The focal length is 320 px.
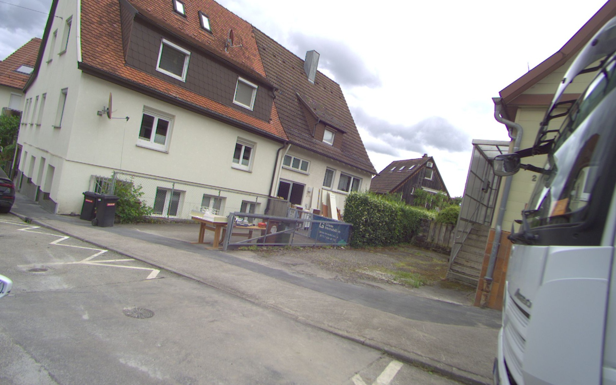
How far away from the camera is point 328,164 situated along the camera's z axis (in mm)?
20264

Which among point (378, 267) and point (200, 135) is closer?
point (378, 267)

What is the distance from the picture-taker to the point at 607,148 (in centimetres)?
230

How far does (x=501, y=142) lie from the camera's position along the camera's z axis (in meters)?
8.82

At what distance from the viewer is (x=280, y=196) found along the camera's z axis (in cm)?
1677

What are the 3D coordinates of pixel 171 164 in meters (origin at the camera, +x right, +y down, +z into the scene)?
(-5.60, -1.44, 12.89)

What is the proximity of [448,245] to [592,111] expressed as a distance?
15.6 m

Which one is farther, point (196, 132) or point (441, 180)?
point (441, 180)

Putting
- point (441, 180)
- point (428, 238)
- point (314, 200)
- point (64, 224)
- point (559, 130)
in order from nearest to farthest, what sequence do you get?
point (559, 130) < point (64, 224) < point (428, 238) < point (314, 200) < point (441, 180)

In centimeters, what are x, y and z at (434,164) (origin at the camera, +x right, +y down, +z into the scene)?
(1488, -423, 3763)

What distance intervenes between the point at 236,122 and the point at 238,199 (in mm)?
3584

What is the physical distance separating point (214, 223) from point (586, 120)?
24.0 ft

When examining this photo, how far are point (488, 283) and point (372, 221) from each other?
7.07 meters

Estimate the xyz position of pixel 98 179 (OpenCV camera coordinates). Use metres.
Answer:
(-7.54, -0.74, 11.29)

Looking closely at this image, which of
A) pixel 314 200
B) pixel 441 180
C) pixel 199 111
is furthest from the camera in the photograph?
pixel 441 180

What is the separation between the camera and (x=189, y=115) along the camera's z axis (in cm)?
1309

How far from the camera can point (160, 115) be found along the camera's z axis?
12.4 m

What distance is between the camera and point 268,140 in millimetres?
16314

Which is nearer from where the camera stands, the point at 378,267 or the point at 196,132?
the point at 378,267

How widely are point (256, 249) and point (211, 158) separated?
677 centimetres

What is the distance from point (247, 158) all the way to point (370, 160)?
10301mm

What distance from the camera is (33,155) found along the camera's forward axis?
14.7m

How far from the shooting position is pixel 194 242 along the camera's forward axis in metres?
8.53
